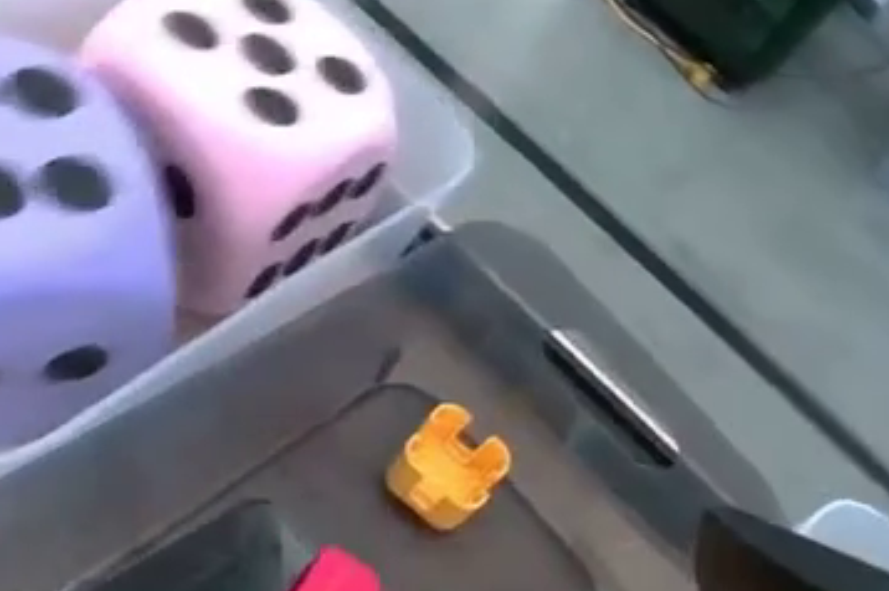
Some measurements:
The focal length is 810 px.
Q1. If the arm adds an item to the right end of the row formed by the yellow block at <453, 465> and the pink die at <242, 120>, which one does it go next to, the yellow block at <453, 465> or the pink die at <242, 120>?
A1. The yellow block.

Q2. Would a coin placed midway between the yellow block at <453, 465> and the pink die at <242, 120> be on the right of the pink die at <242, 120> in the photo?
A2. Yes.

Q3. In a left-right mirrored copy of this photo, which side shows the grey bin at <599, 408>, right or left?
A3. Left.

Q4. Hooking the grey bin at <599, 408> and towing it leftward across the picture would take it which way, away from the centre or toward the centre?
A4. Toward the centre.

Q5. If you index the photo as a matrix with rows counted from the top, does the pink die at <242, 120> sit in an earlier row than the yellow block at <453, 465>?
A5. Yes.

